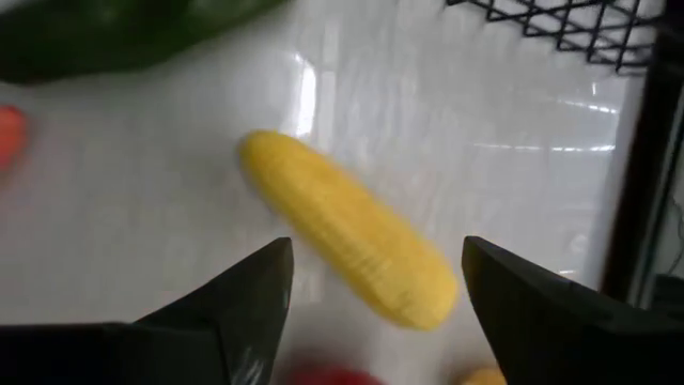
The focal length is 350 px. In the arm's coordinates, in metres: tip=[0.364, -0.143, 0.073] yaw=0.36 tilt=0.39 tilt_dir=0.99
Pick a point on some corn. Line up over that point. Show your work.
Corn: at (347, 245)
Where the gripper would land: (331, 220)
Gap right in the picture ≈ 0.008 m
Gap up in the picture ≈ -0.013 m
Picture right, in the arm's axes = (cos(yaw), sin(yaw)) = (cos(0.36), sin(0.36)) = (0.936, 0.352)
Picture up, in the arm's axes = (-sin(yaw), cos(yaw)) = (-0.352, 0.936)
Move = gap right · picture right + gap up · picture up = 0.008 · (0.936, 0.352) + (-0.013) · (-0.352, 0.936) = (0.012, -0.009) m
Goal = tip + move = (0.364, -0.143) + (0.012, -0.009) = (0.376, -0.152) m
Distance to move = √(0.012² + (-0.009)²) = 0.015 m
Lined up to begin with (within 0.02 m)? 0.015 < 0.02, so yes
